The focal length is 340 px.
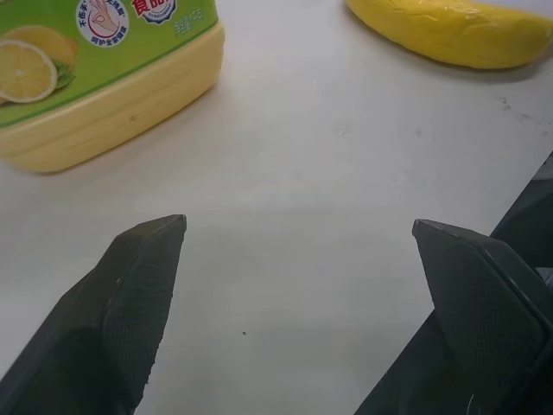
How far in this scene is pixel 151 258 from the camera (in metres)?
0.074

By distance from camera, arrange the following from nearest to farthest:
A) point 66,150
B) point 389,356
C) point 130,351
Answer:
point 130,351 → point 389,356 → point 66,150

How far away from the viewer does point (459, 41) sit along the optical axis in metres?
0.202

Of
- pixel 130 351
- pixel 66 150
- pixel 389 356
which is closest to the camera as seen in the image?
pixel 130 351

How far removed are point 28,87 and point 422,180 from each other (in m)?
0.188

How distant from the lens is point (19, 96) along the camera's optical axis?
14.5 cm

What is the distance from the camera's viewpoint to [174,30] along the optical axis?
167 millimetres

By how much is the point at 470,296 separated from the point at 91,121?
0.176m

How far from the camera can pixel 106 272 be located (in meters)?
0.064

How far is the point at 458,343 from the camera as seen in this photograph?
76 mm

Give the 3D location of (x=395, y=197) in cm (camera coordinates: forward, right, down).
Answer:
(16.7, 5.8, -0.6)

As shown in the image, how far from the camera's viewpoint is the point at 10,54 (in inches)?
5.27

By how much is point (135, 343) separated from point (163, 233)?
0.087 feet

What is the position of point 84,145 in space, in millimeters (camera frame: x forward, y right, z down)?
(176, -101, -33)

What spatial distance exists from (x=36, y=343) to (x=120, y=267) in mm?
18

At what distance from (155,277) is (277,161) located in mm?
119

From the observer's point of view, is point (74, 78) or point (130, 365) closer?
point (130, 365)

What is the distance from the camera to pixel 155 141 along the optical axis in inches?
7.95

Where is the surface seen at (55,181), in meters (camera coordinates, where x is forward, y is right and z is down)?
(0.190, -0.125, -0.016)

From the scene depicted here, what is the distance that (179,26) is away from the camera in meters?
0.167

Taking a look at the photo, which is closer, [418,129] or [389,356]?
[389,356]

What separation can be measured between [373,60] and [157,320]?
0.222 metres

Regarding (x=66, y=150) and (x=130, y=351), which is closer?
(x=130, y=351)
